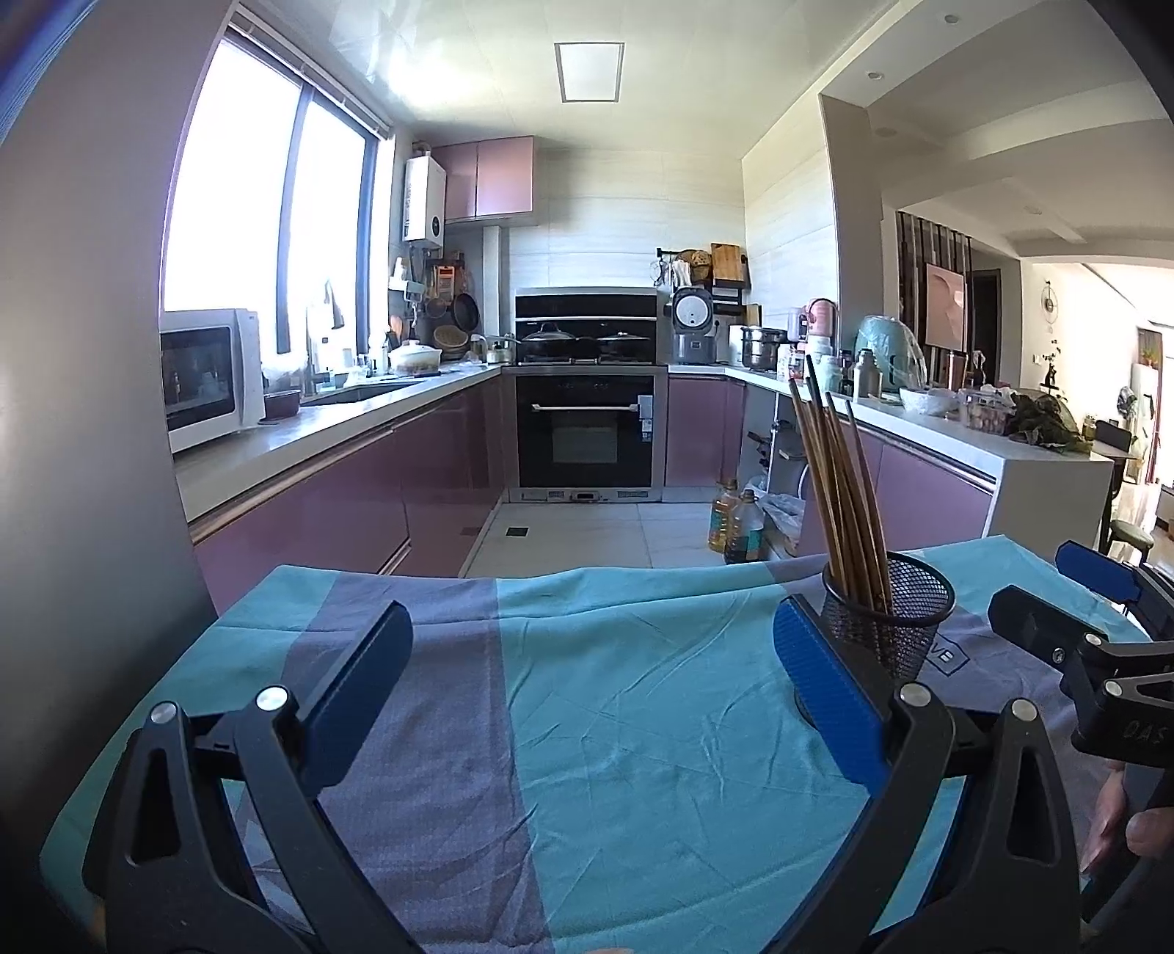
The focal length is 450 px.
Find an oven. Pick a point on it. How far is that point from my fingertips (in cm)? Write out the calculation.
Where the fingertips would meet: pixel (590, 588), depth ≈ 13.1 cm
Oven: pixel (588, 422), depth ≈ 242.8 cm
Ahead = object depth - fingertip depth = 242.8 - 13.1 = 229.7 cm
Right of the fingertips ≈ -1.2 cm
Down from the fingertips ≈ -29.7 cm
Distance = √(ahead² + right² + down²) = √(229.7² + (-1.2)² + (-29.7)²) = 231.6 cm
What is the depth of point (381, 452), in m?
0.974
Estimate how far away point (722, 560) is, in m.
1.899
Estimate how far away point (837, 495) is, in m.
0.255
